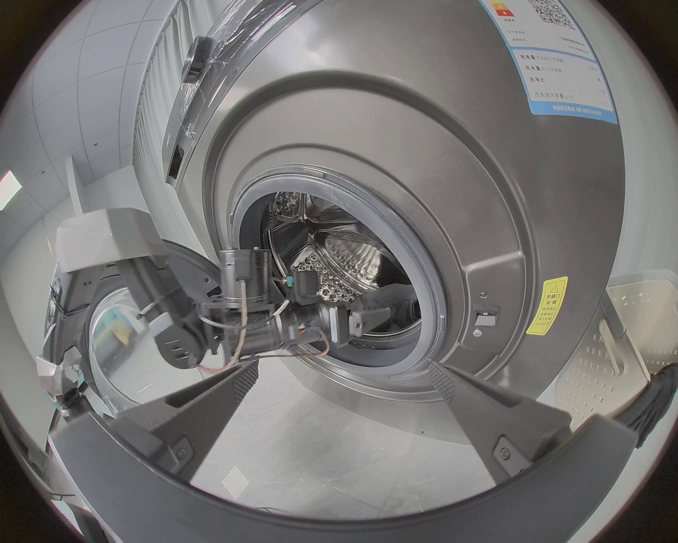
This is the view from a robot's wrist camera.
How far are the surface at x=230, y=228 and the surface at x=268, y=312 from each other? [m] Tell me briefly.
I get 0.146 m.
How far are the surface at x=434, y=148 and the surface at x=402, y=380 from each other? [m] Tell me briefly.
I get 0.285 m.
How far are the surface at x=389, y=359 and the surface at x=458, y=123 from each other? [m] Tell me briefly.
I get 0.289 m.
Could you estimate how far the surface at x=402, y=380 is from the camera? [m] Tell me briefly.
Somewhere near 0.243 m.
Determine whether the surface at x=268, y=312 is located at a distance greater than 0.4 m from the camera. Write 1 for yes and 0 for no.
0
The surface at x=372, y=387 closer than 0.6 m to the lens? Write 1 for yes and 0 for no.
1
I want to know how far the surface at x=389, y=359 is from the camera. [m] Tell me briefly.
It's roughly 0.262 m from the lens.
